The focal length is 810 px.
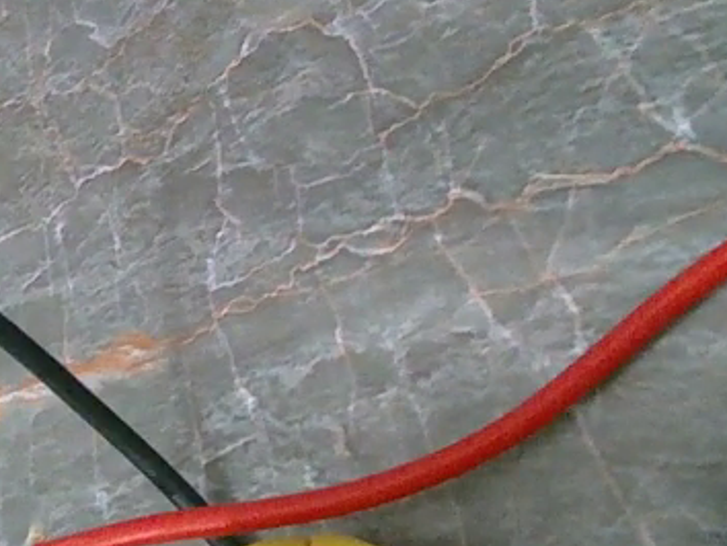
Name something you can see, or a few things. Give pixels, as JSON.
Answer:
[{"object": "red cable", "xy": [571, 382]}]

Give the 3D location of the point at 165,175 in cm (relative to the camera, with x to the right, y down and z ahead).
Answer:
(-2.8, -1.4, 11.1)

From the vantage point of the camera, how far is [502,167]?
3.50 inches

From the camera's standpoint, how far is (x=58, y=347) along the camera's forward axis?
4.45 inches

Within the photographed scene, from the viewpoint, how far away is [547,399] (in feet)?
0.261

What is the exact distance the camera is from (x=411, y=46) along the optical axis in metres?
0.098

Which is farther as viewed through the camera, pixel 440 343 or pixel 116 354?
pixel 116 354

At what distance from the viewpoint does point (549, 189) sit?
86 mm

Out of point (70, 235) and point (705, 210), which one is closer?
point (705, 210)

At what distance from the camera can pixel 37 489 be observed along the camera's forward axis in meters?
0.109

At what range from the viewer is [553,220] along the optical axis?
0.279 ft

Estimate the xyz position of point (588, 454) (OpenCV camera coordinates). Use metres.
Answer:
(0.022, 0.017, 0.079)

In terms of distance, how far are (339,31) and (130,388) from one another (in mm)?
54

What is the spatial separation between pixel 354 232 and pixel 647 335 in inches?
1.37

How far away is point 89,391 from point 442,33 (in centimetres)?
6.6

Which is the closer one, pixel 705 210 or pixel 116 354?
pixel 705 210

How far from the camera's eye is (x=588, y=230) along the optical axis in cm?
8.3
